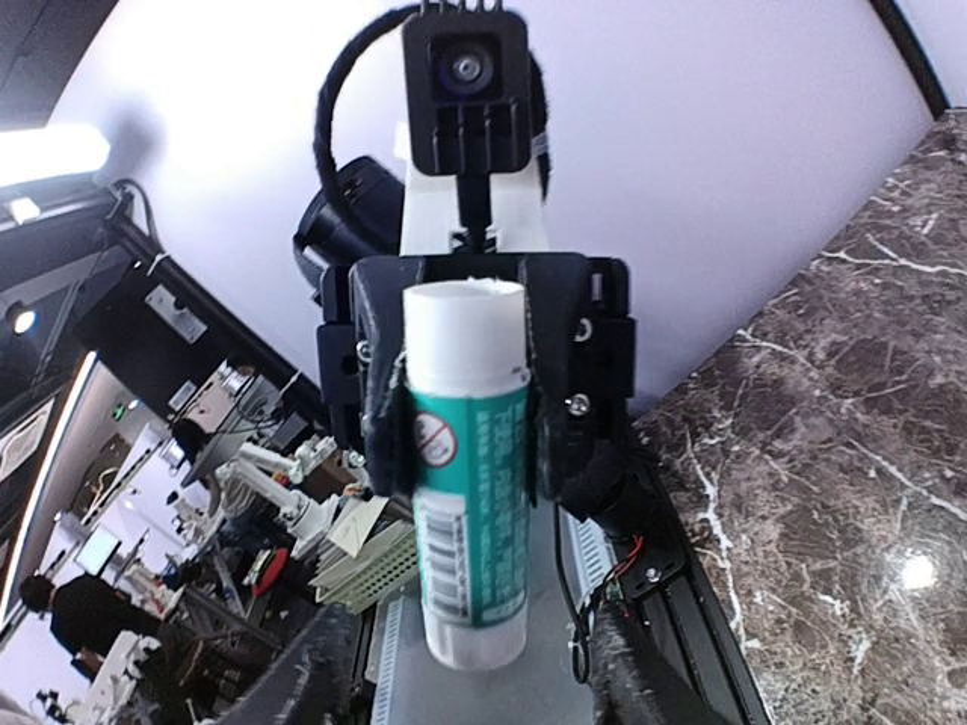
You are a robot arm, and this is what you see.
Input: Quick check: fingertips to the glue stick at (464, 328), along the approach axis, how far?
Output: 15 mm
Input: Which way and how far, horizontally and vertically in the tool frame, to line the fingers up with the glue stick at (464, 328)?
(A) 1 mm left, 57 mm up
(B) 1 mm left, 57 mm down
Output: A
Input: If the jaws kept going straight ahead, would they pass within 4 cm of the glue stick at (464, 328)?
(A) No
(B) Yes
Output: A
